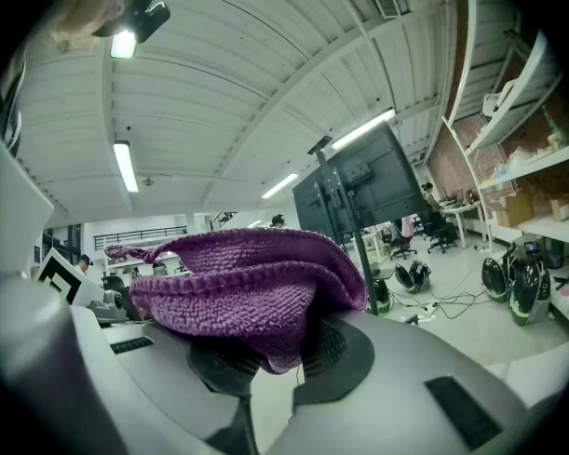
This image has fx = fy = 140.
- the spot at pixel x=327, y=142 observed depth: 1.09 m.
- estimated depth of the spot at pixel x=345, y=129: 2.33 m.
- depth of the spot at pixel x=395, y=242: 2.69 m.
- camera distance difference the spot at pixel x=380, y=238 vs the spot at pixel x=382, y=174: 2.25 m.
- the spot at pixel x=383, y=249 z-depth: 3.06 m.
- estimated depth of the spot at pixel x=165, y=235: 3.33 m.
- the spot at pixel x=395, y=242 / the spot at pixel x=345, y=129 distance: 2.66 m.
